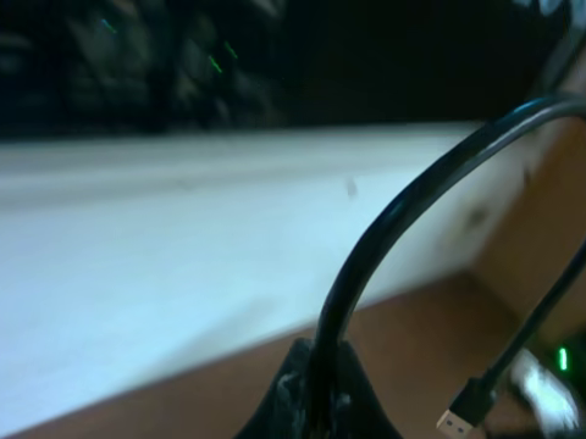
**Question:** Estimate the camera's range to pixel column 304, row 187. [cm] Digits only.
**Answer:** 52.2

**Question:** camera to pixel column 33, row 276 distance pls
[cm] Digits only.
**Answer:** 39.9

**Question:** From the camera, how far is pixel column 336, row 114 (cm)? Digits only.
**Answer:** 48.5

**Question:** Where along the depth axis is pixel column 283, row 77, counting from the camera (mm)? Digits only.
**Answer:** 420

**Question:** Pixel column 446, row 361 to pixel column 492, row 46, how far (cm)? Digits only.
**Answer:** 58.1

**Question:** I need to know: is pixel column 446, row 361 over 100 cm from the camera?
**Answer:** No

